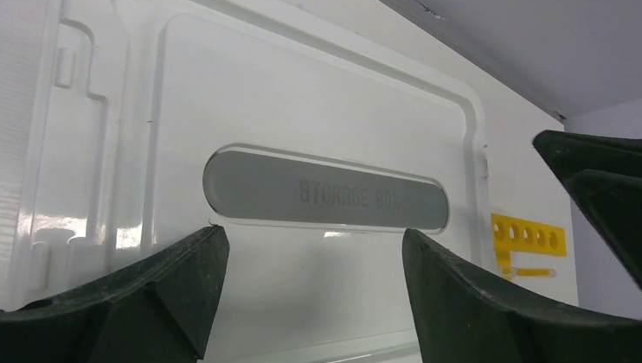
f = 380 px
Depth to point (253,313), please.
Options: 0.354 metres | 0.036 metres | 0.165 metres | 0.077 metres
0.165 metres
Tell which is farther away: point (405,47) or point (227,156).
Options: point (405,47) | point (227,156)
point (405,47)
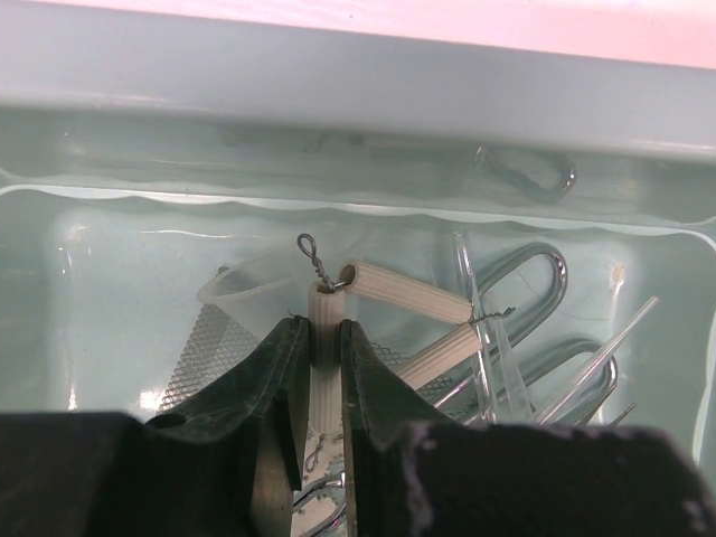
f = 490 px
Depth to point (150,308), please.
Options: 0.381 metres | 0.194 metres
0.194 metres
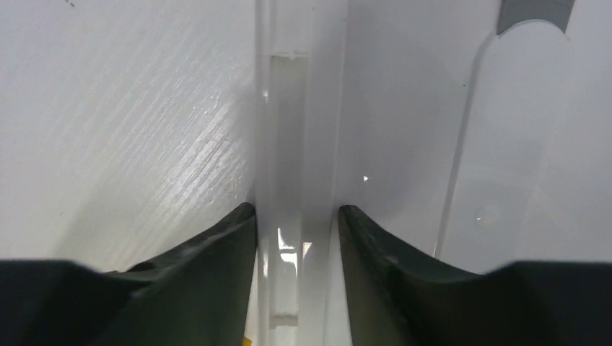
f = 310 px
Depth to point (127,111), please.
Options: 0.138 metres | 0.654 metres | 0.300 metres
0.138 metres
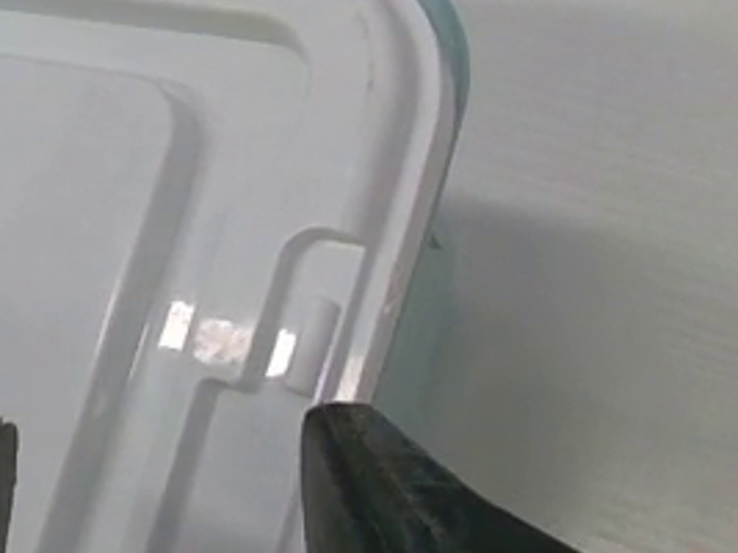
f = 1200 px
Depth to point (153,377), please.
Options: 0.194 metres | 0.286 metres | 0.424 metres
0.194 metres
